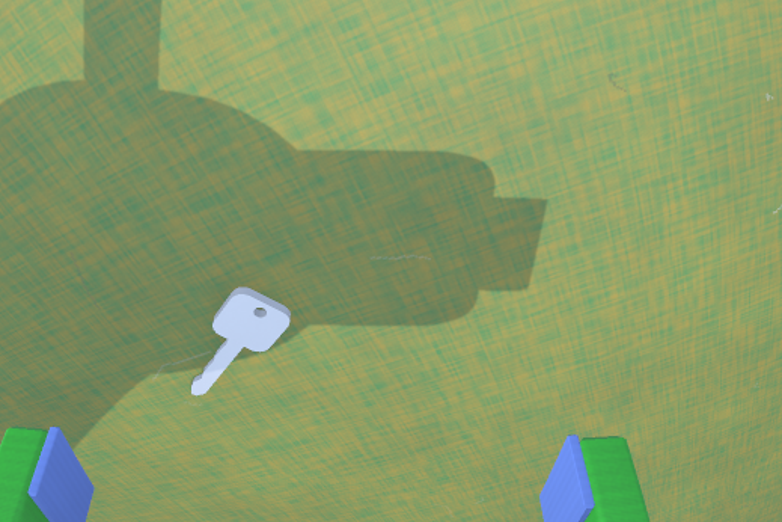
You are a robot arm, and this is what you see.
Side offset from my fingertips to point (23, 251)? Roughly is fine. Left: 9 cm
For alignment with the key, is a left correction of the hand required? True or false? True
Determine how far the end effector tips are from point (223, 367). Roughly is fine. 9 cm
